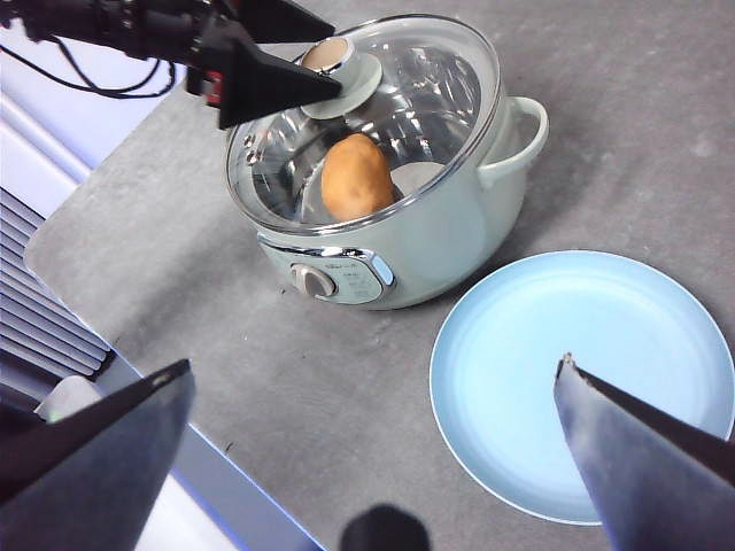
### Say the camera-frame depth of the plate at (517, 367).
Approx. 40.2 centimetres.

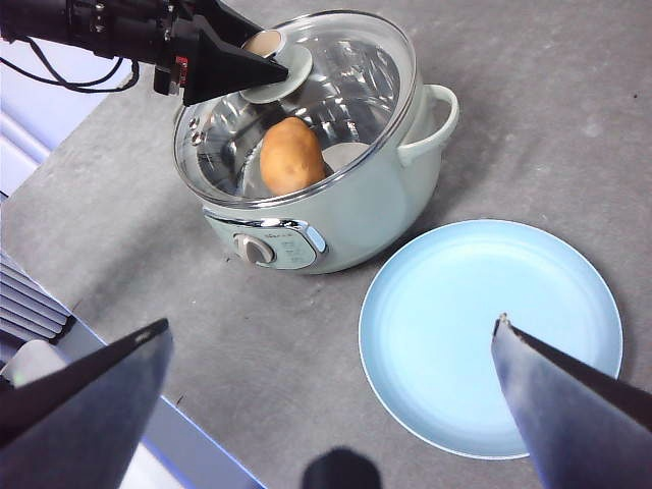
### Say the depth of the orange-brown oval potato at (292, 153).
Approx. 44.0 centimetres.

